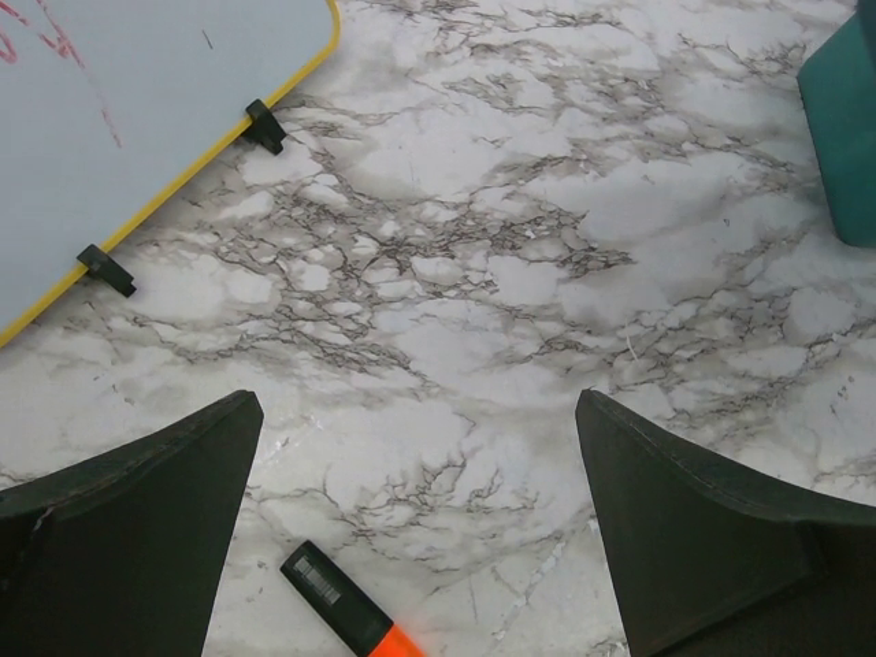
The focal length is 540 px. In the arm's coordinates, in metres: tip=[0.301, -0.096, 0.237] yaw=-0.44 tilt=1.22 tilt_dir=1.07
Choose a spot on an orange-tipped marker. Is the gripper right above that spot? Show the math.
Orange-tipped marker: at (370, 633)
Spot straight below the gripper: (371, 472)
Error right in the picture ≈ 0.003 m
Error up in the picture ≈ -0.094 m
Picture right, in the arm's axes = (cos(yaw), sin(yaw)) = (cos(-0.44), sin(-0.44)) = (0.905, -0.426)
Picture up, in the arm's axes = (-sin(yaw), cos(yaw)) = (0.426, 0.905)
Move = error right × picture right + error up × picture up = 0.003 × (0.905, -0.426) + (-0.094) × (0.426, 0.905) = (-0.037, -0.086) m
Goal = tip + move = (0.301, -0.096) + (-0.037, -0.086) = (0.264, -0.182) m
Length of the move = √((-0.037)² + (-0.086)²) = 0.094 m
Lined up (within 0.02 m)? 0.094 ≥ 0.02, so no
